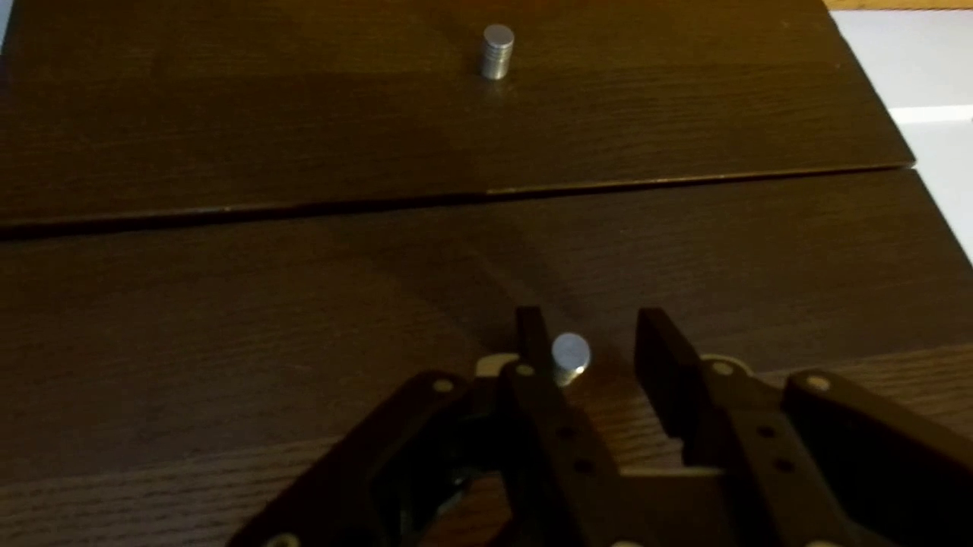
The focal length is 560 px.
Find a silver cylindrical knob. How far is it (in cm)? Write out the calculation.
Location: (568, 348)
Opposite edges: (570, 333), (573, 379)
Size in pixels = sqrt((573 - 570)^2 + (379 - 333)^2) = 46 px
Physical size ≈ 1.3 cm
Depth = focal length * physical size / size in pixels = 560 * 1.3 / 46 = 15.8 cm
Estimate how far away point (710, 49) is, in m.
0.233
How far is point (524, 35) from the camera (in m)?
0.224
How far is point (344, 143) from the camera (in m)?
0.192
